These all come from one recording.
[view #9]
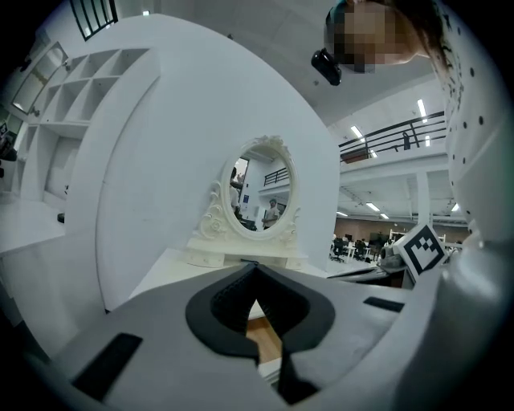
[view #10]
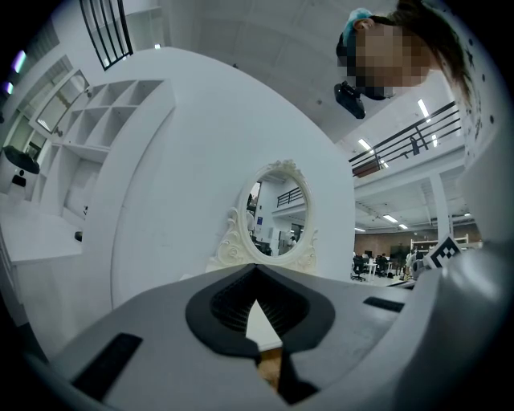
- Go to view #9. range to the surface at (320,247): 1.0 metres
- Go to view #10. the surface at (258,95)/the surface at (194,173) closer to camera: the surface at (194,173)
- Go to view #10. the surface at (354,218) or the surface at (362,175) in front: the surface at (354,218)
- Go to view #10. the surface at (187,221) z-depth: 0.6 metres
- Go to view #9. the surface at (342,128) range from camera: 3.9 metres
